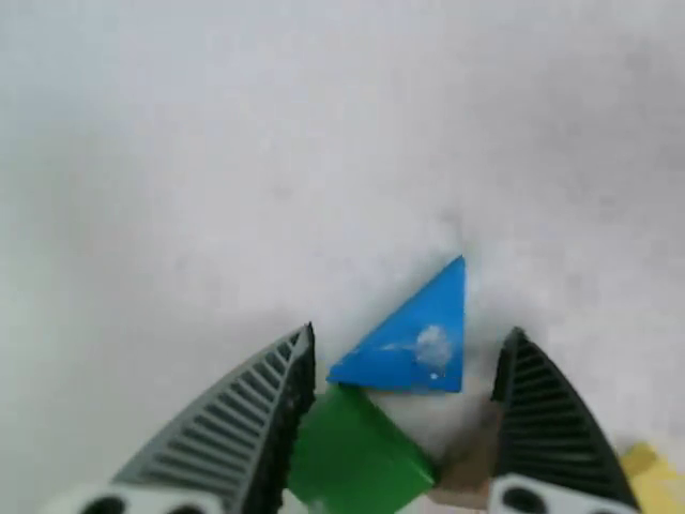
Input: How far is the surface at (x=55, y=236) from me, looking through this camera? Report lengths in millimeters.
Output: 134
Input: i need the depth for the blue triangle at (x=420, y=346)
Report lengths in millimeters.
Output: 114
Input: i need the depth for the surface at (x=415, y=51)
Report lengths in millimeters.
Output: 106
